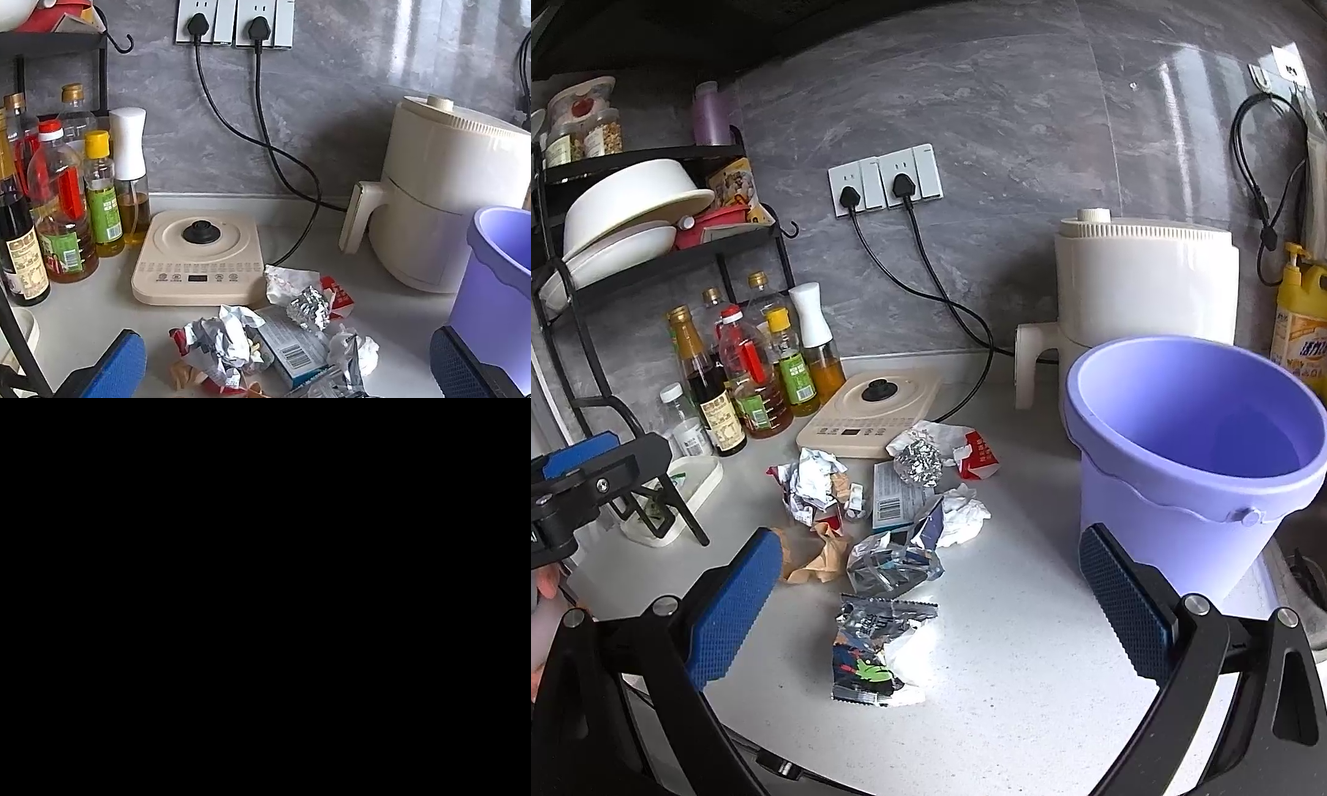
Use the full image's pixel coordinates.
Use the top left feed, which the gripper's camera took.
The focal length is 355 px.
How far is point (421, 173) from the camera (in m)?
0.425
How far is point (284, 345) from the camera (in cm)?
35.2
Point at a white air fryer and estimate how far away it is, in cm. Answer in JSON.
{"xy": [448, 203], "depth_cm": 41.0}
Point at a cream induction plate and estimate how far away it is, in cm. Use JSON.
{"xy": [199, 261], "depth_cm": 45.9}
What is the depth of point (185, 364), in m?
0.316
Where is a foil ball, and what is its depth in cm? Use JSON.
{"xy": [306, 312], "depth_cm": 35.5}
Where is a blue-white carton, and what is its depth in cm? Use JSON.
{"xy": [295, 350], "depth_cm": 34.8}
